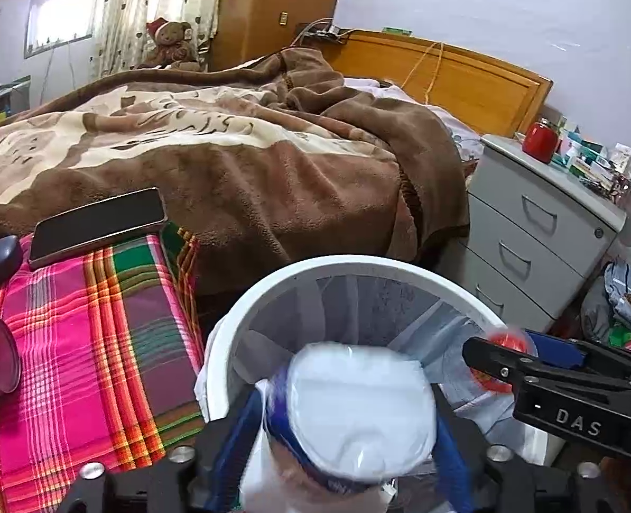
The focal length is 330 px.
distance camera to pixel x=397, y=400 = 8.5 centimeters
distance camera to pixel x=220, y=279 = 52.4 centimeters
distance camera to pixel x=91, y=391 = 15.5 centimeters
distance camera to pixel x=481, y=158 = 70.4 centimeters
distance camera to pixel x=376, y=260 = 28.4 centimeters
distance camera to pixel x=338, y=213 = 61.4 centimeters
